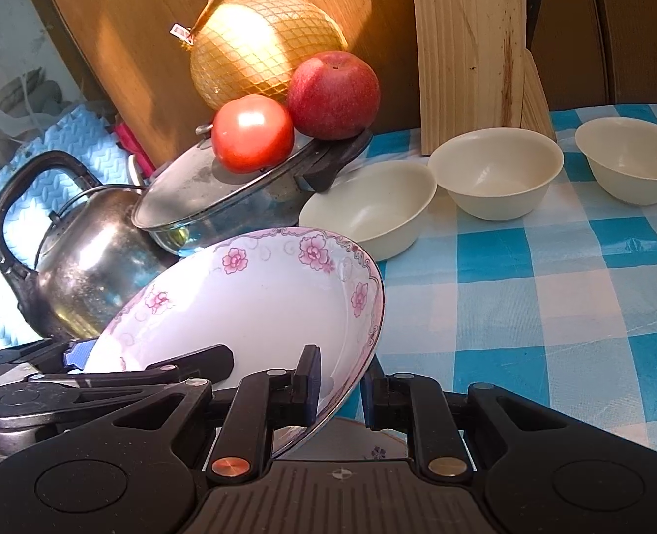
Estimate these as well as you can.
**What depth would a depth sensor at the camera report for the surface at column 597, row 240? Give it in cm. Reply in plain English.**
22.0 cm.

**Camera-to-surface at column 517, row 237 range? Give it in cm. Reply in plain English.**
Depth: 25.7 cm.

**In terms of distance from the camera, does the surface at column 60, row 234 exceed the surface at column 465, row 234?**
yes

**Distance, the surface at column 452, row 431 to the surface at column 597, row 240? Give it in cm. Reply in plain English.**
Looks like 23.9 cm.

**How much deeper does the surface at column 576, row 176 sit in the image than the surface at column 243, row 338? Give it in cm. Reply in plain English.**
Around 8.6 cm, I think.

